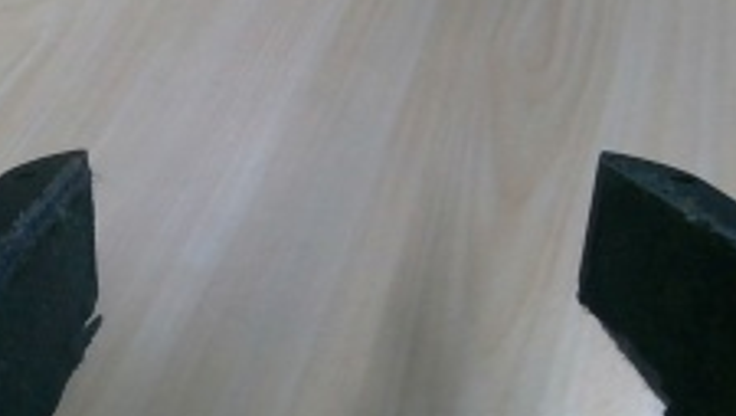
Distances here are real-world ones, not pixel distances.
distance the spot at <47, 397> to the spot at <224, 381>	8.5 cm
closer to viewer the spot at <659, 198> vs the spot at <626, 414>	The spot at <659, 198>
measured distance the spot at <489, 335> to the spot at <626, 414>	3.2 cm
